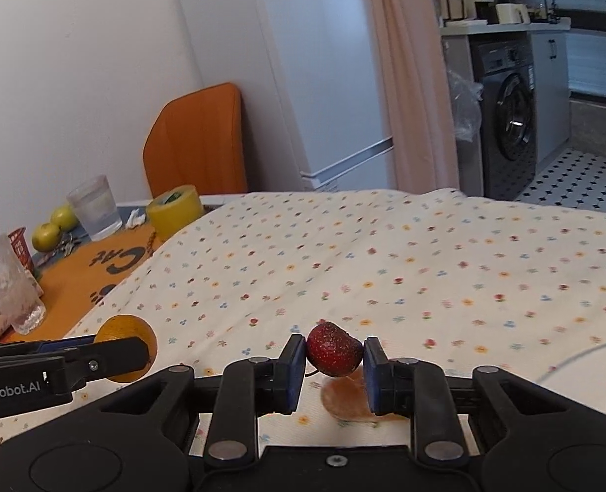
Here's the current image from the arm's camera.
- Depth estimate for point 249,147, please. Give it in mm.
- 1131 millimetres.
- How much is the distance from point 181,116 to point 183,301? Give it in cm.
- It comes to 95.8 centimetres.
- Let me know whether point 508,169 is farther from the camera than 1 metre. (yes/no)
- Yes.
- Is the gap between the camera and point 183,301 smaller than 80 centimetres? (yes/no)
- Yes.
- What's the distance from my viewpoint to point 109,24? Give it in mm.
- I'd say 970 millimetres.
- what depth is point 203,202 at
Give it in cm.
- That's 60.4 centimetres.
